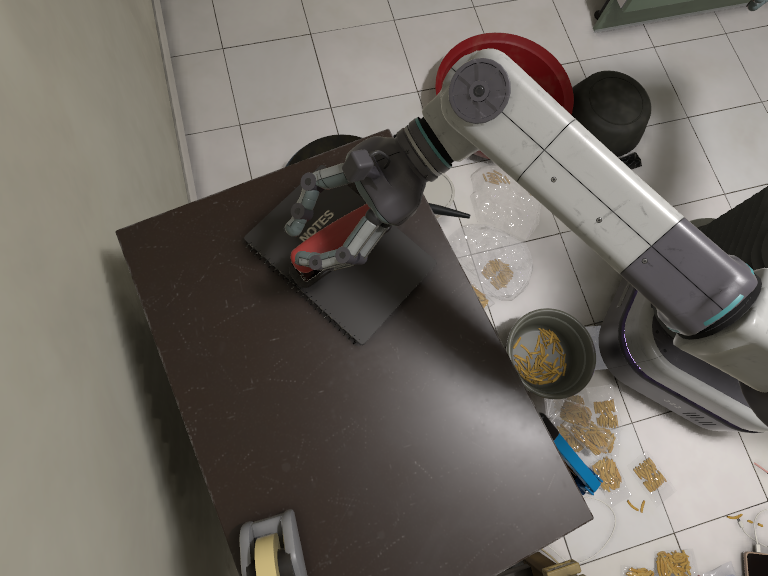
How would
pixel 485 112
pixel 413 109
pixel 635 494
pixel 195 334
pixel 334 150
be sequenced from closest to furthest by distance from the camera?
pixel 485 112 < pixel 195 334 < pixel 334 150 < pixel 635 494 < pixel 413 109

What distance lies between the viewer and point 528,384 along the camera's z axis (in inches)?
51.21

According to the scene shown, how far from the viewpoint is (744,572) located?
4.299 ft

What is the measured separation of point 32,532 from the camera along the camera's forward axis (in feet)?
1.424

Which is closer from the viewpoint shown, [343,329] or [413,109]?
[343,329]

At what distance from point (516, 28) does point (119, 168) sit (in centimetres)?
146.8

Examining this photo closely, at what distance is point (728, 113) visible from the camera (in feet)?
5.599

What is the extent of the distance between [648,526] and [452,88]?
4.651 ft

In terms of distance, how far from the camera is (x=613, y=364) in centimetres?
136.0

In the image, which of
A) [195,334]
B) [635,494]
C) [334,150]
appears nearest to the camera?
[195,334]

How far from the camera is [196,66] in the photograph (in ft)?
5.272

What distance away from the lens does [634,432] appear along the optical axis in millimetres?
1389

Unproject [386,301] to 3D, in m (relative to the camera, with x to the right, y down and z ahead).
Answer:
(0.003, 0.017, 0.623)

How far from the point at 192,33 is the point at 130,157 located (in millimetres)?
915

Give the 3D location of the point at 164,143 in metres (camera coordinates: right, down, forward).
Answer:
(-0.576, -0.379, 1.272)

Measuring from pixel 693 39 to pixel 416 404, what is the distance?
75.95 inches

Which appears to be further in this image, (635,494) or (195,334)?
(635,494)

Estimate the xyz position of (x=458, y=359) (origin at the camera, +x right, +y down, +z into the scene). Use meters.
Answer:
(0.095, 0.092, 0.622)

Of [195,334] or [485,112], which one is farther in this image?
[195,334]

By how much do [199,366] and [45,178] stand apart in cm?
30.7

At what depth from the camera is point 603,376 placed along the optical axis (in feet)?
4.678

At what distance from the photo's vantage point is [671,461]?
4.510 feet

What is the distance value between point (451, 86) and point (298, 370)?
38.2 centimetres
